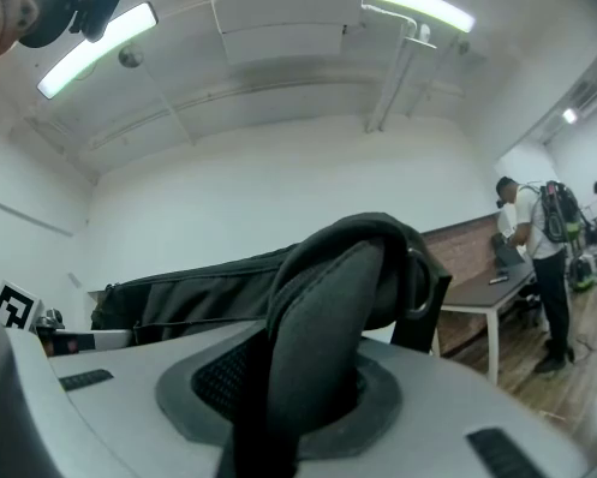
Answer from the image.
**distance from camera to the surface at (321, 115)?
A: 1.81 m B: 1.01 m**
A

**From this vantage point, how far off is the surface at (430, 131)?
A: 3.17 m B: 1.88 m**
B

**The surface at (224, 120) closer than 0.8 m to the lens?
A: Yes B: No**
B

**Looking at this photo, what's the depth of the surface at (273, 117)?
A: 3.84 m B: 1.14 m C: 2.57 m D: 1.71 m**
D

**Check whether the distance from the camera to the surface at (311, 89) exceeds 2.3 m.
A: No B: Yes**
A

